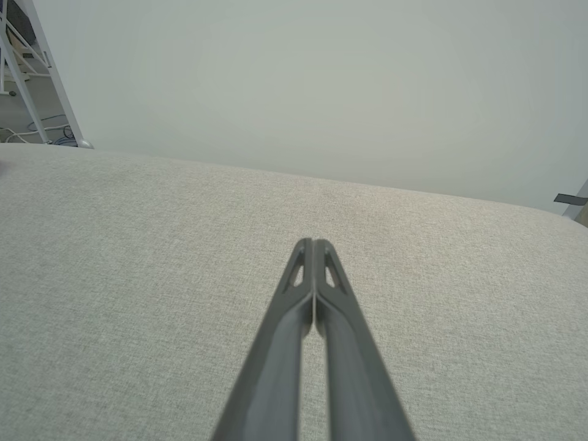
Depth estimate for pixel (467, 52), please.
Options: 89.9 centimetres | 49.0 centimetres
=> 49.0 centimetres
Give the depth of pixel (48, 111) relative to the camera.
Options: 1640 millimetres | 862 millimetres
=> 1640 millimetres
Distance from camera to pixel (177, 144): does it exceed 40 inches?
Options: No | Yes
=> No
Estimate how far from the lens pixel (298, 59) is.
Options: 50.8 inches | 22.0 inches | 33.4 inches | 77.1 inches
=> 22.0 inches
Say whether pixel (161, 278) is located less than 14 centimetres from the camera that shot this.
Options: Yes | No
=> No
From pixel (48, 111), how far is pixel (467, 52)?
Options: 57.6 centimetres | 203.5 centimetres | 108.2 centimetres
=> 203.5 centimetres
